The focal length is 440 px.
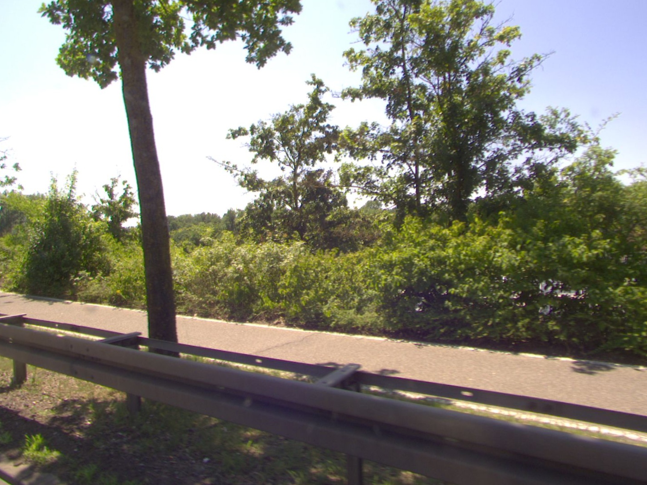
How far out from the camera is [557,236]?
589 centimetres

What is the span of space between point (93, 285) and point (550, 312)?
9839mm

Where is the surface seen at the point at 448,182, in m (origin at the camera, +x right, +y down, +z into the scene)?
(2.39, -1.11, 8.55)

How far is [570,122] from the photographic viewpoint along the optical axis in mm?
6422

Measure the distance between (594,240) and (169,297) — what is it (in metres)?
4.90

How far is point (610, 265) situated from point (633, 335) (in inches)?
36.4

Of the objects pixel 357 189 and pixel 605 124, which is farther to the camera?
pixel 357 189

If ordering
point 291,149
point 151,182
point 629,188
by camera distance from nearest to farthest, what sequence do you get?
point 151,182
point 629,188
point 291,149

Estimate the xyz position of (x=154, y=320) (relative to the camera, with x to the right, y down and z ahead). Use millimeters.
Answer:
(-3051, 1350, 7925)

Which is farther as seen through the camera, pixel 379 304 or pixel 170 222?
pixel 379 304

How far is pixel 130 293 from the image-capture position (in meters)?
9.67

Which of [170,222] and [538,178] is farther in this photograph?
[538,178]

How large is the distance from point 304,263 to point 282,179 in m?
9.52

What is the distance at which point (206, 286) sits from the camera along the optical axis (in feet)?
28.9

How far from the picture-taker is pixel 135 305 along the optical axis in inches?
367

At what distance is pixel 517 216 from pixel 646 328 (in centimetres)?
241

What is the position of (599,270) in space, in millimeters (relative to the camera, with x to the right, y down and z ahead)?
(3442, 341, 5610)

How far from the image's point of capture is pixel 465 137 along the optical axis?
801cm

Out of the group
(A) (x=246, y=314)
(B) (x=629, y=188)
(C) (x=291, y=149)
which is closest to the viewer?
(B) (x=629, y=188)

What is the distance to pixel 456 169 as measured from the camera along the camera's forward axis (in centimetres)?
819

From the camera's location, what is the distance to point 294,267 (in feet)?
23.9

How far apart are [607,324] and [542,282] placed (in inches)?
47.6

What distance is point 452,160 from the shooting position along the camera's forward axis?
797cm
